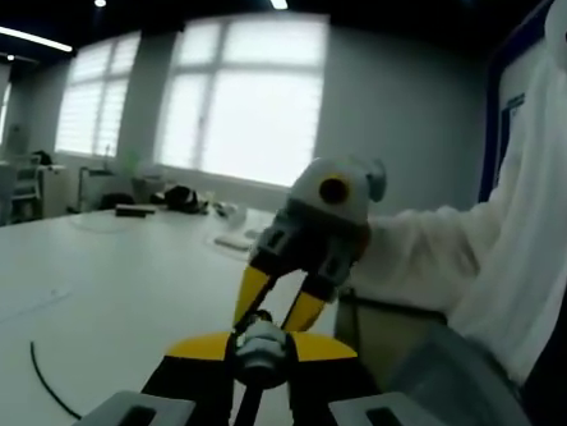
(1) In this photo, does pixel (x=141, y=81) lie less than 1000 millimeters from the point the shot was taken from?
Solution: No.
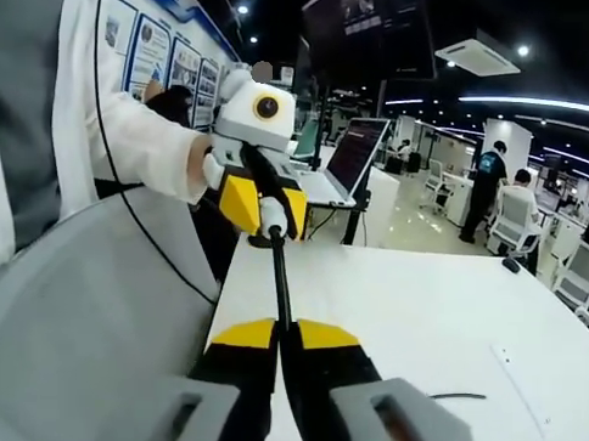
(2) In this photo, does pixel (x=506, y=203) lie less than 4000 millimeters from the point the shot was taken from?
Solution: Yes.
